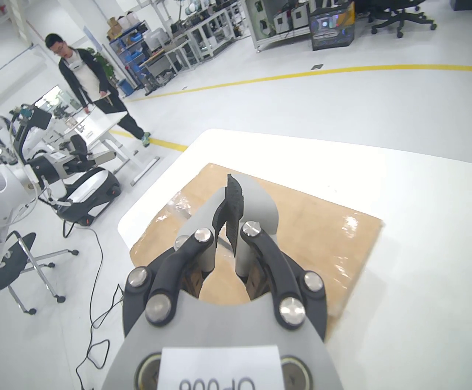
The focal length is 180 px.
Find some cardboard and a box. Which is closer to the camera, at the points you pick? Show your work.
Cardboard: at (330, 239), depth: about 19.0 cm
Box: at (332, 26), depth: about 194.1 cm
Comparison: 19.0 < 194.1
Closer: cardboard
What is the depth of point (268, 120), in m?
1.723
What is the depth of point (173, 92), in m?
3.865
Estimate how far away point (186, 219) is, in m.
0.299
